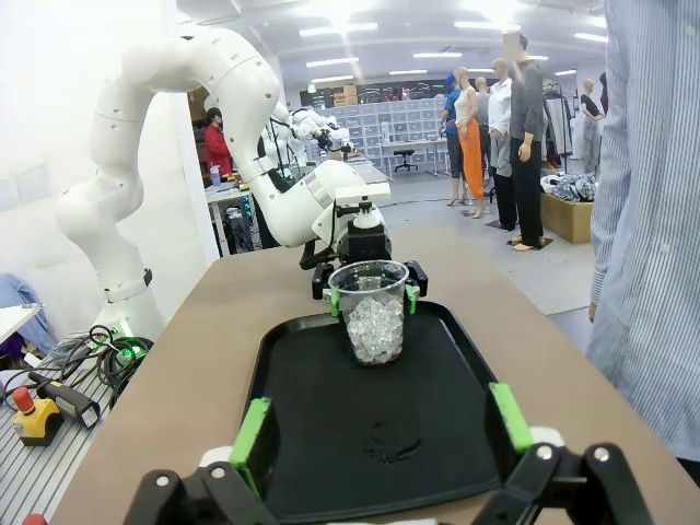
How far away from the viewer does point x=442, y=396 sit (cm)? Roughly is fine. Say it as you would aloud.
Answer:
Thirty-seven centimetres.
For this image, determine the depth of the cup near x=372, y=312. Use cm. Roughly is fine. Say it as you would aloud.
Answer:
Forty-two centimetres.
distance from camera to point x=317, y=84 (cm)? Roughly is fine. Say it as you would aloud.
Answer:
Five hundred thirty centimetres.
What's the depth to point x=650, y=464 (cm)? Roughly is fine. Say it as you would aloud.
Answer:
Twenty-two centimetres.
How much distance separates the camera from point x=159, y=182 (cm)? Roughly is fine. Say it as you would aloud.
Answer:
One hundred seventy-three centimetres.
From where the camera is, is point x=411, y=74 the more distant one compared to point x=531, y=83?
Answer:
Yep.
